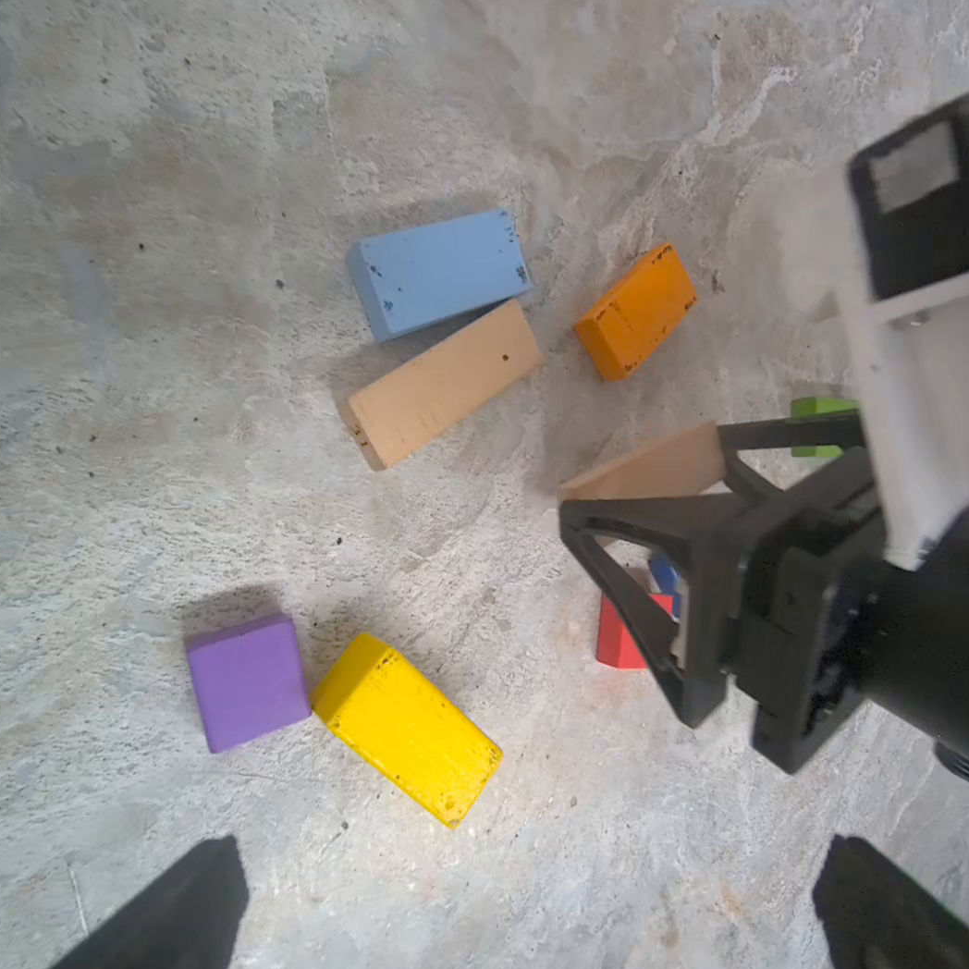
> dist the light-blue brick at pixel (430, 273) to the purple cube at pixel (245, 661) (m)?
My estimate is 0.130 m.
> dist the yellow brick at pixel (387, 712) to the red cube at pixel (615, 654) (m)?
My estimate is 0.106 m.
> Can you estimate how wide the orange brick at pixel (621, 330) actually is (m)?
Probably around 0.031 m.
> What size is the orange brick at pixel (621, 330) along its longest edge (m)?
Roughly 0.060 m.
